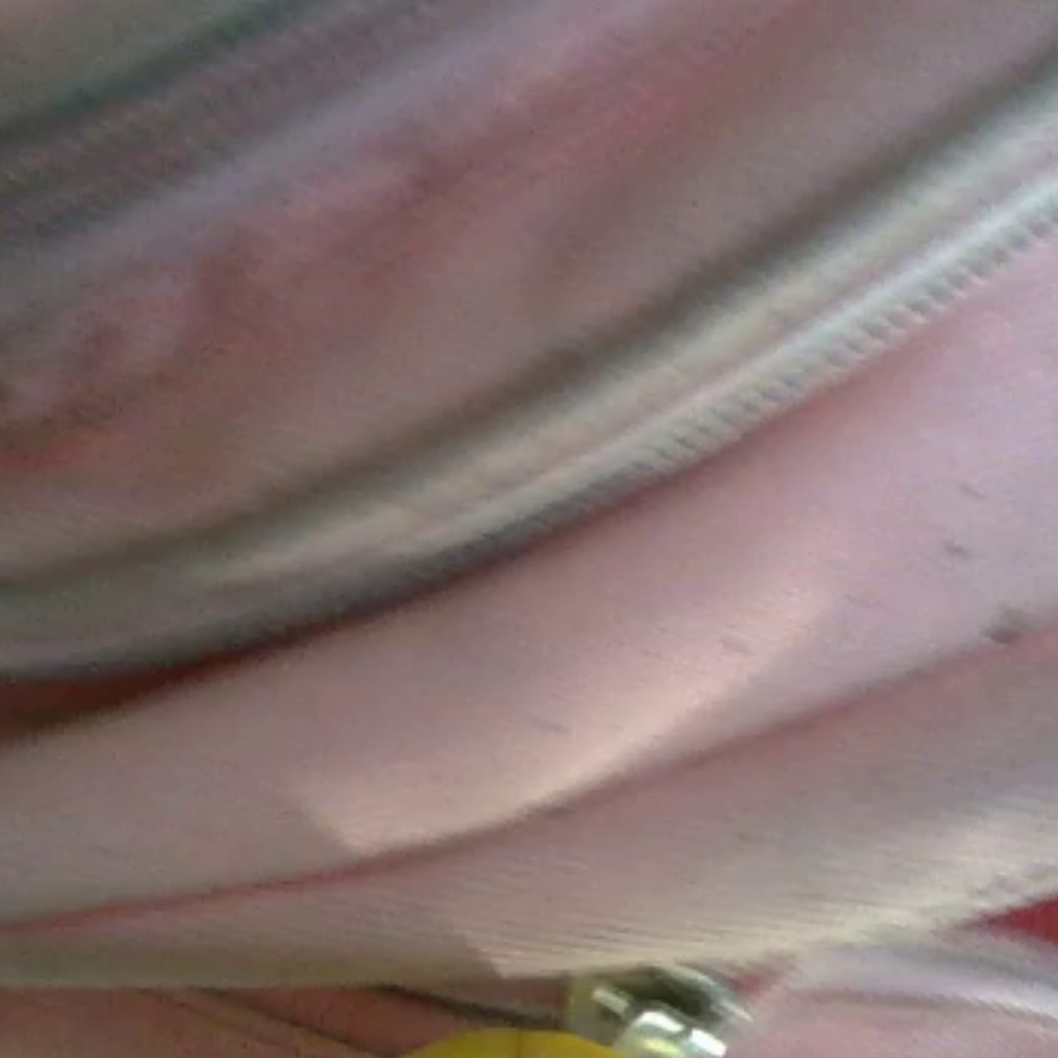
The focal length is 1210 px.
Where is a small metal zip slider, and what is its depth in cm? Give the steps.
Pixel: (669, 1016)
Edges: (570, 982), (729, 1036)
Size in pixels = sqrt((729 - 570)^2 + (1036 - 982)^2) = 168 px
True size: about 1.4 cm
Depth = focal length * true size / size in pixels = 1210 * 1.4 / 168 = 10.1 cm
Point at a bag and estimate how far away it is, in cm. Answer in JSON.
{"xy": [291, 498], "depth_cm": 9.0}
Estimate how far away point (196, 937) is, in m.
0.09
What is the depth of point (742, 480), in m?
0.09
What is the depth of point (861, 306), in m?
0.09
